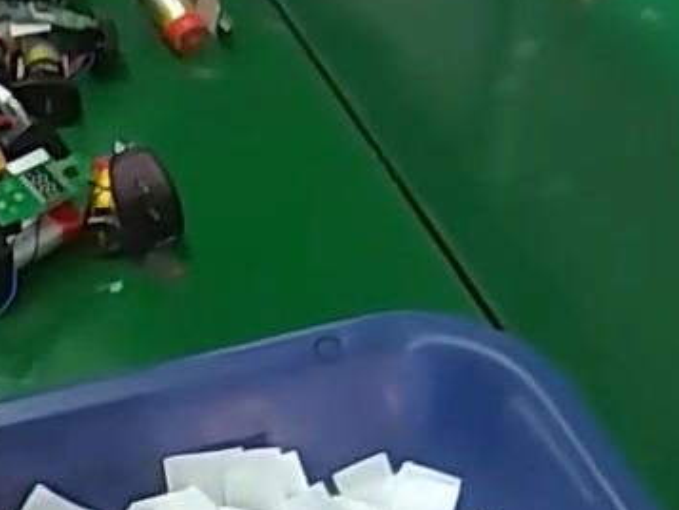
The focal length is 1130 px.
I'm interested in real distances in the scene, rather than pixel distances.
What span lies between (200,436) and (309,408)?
0.03 meters

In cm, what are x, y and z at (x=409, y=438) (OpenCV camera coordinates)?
(1.7, 4.7, 30.2)

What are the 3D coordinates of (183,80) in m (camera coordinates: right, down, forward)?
(-0.062, -0.070, 0.449)

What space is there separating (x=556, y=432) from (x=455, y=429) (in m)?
0.03

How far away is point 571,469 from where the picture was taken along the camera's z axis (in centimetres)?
27.5

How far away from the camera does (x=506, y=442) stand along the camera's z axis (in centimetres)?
28.8

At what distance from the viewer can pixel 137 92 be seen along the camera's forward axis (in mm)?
446

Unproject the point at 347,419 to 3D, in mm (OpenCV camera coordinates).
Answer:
(1, 43, 301)

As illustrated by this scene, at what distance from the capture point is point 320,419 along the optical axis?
0.978 feet

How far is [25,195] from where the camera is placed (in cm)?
33.5

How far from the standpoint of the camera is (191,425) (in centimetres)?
28.6

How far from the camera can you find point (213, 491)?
0.29m

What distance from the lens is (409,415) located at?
11.87 inches

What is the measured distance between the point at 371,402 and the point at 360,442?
0.01 meters

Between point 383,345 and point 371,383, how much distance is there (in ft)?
0.03

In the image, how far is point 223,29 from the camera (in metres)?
0.46

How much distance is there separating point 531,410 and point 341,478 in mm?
52
